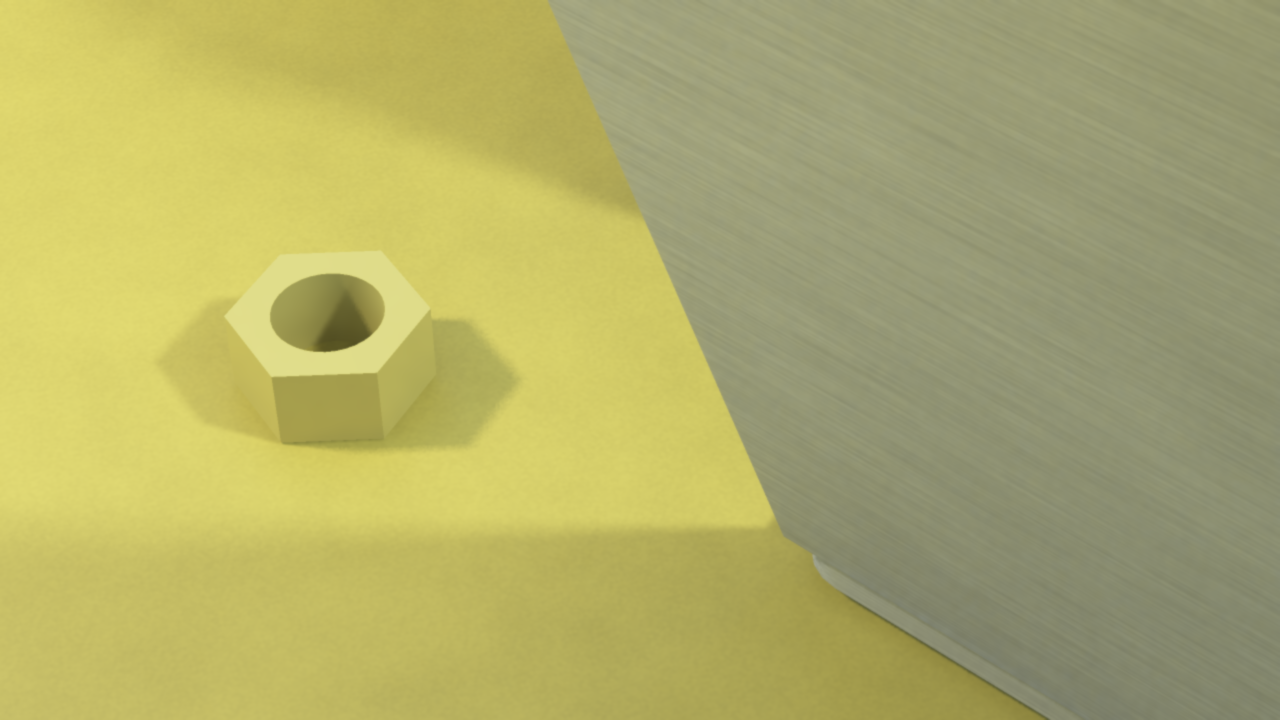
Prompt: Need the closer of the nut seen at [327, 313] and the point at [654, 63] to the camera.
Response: point at [654, 63]

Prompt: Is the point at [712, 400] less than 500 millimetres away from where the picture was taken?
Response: Yes

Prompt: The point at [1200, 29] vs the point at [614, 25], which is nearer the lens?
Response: point at [1200, 29]

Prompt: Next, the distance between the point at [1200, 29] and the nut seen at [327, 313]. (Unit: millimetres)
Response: 231

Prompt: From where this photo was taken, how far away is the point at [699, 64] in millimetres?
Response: 258

